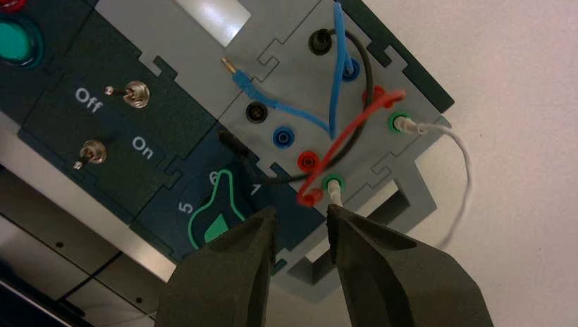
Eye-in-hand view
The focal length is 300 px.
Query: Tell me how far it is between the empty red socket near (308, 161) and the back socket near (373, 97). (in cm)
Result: 5.6 cm
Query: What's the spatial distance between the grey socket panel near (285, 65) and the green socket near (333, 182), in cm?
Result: 7.9 cm
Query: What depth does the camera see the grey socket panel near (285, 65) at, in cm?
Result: 18.1 cm
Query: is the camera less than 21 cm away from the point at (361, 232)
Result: yes
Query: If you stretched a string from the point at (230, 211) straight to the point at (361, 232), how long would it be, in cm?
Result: 10.6 cm
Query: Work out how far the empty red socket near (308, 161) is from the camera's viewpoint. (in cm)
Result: 19.7 cm
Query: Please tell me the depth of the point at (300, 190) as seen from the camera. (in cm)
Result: 20.3 cm
